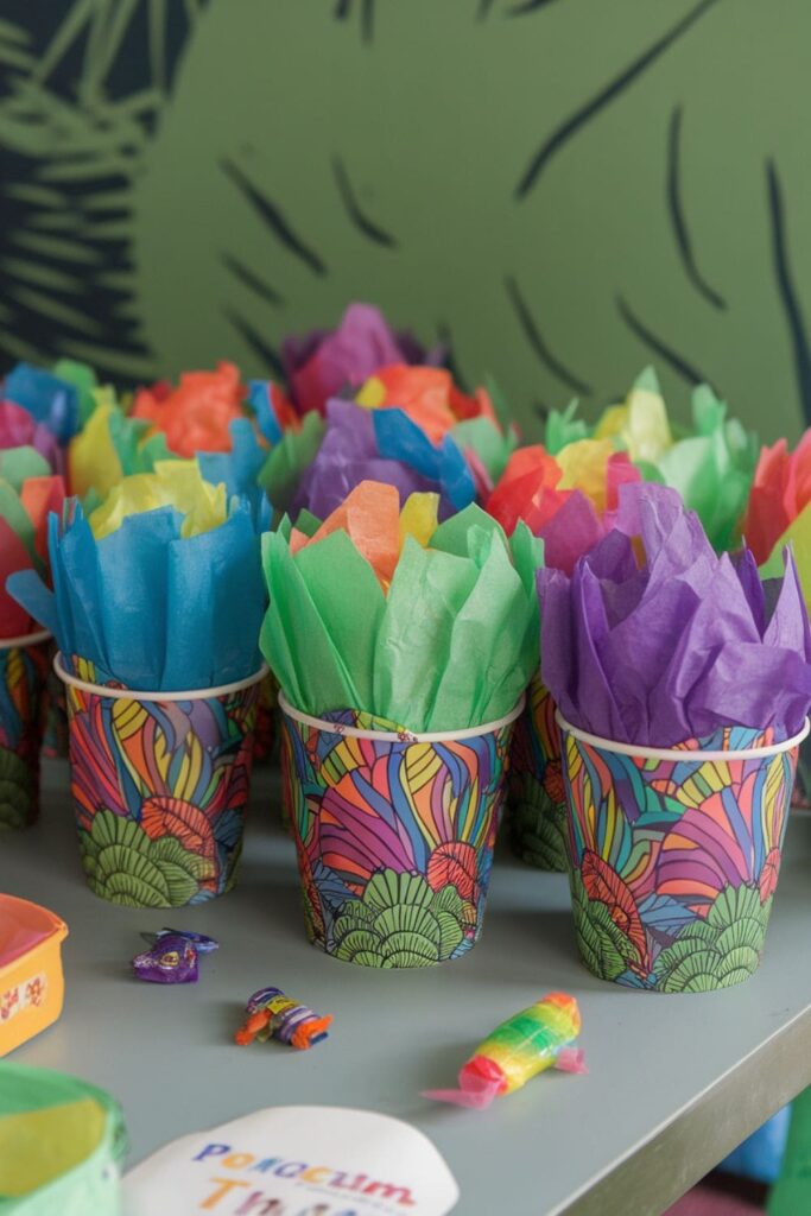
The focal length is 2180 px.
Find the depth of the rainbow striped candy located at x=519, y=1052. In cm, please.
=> 64 cm.
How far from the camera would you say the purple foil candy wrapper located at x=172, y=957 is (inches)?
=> 27 in.
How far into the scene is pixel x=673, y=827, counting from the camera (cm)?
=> 67 cm.
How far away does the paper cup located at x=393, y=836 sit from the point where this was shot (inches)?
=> 27 in.
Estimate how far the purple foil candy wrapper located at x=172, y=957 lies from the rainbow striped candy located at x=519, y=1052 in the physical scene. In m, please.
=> 0.12 m.
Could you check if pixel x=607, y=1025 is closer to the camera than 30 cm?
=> Nope.
